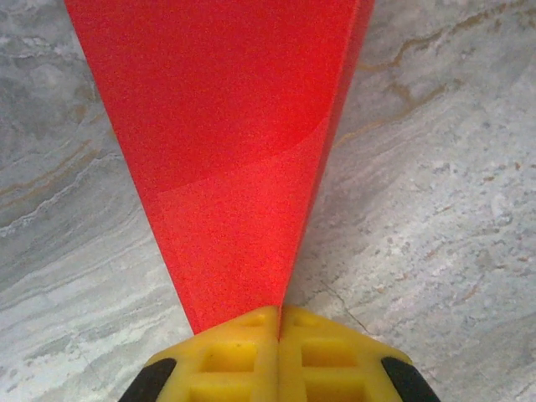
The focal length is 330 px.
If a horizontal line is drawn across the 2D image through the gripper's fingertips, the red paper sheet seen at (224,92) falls above it.
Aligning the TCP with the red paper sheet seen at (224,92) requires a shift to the left.
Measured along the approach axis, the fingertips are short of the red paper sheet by 2.7 cm.
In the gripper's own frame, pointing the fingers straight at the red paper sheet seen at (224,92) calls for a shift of 1.5 cm to the left and 6.0 cm up.
